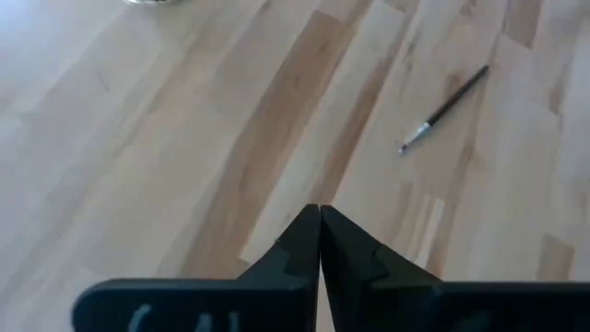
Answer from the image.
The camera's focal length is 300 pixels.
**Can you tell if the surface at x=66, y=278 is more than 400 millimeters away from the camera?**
No

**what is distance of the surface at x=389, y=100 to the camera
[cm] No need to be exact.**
It's about 27 centimeters away.

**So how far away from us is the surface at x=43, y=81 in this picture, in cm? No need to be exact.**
Depth: 22 centimeters.

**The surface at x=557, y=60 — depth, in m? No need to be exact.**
0.32 meters from the camera.

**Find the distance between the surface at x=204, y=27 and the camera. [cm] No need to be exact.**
25 centimeters from the camera.

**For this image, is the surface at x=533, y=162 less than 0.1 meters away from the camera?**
No

